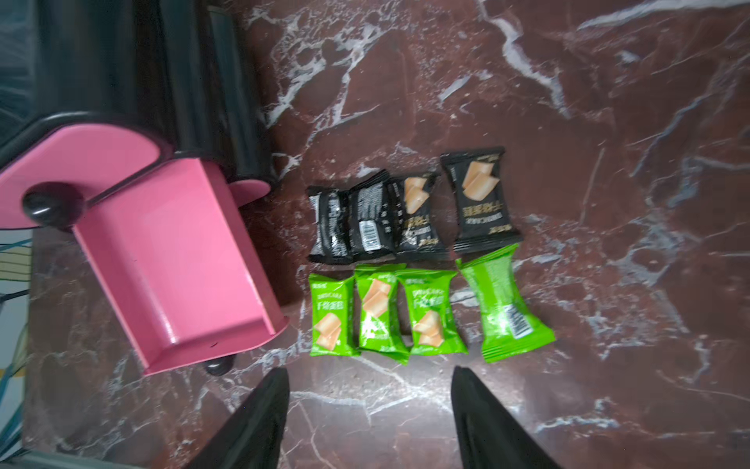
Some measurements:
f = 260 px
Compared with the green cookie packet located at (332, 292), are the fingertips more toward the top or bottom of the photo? Bottom.
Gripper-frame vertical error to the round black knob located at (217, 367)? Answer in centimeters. 14.6 cm down.
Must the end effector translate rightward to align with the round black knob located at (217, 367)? Nope.
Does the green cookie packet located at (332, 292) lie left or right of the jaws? Left.
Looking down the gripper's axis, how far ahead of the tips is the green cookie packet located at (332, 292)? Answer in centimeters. 14.8 cm.
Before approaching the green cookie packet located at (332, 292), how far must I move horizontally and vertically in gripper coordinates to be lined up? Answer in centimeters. 3.8 cm left, then 8.1 cm down.
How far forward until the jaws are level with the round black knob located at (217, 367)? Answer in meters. 0.117 m.
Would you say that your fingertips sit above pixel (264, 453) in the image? Yep.
